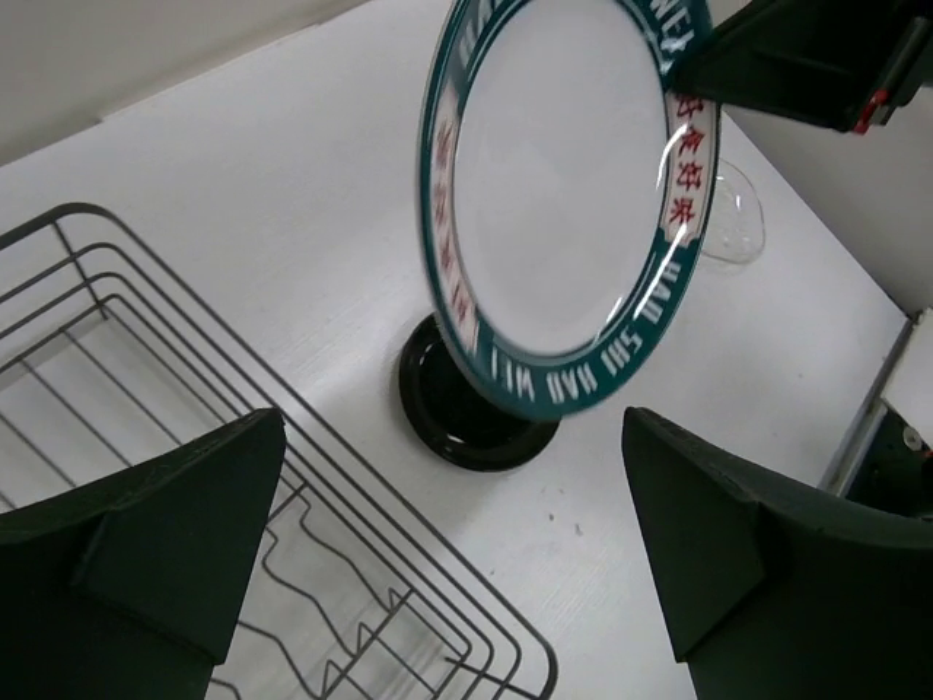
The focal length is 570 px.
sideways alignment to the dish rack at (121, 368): left: 10in
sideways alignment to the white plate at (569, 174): right: 2in
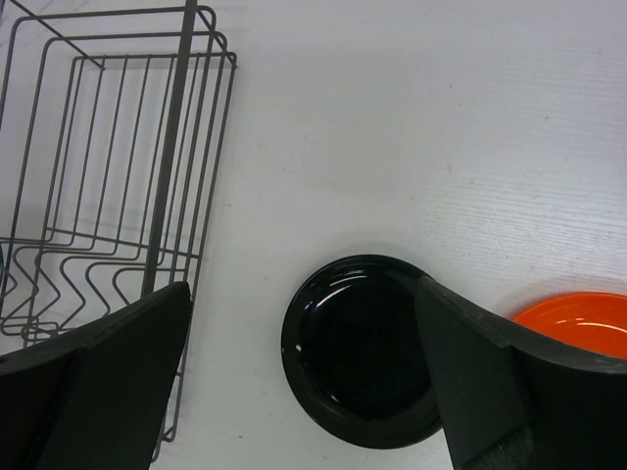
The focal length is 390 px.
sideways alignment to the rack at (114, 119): left: 8in
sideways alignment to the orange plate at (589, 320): right: 8in
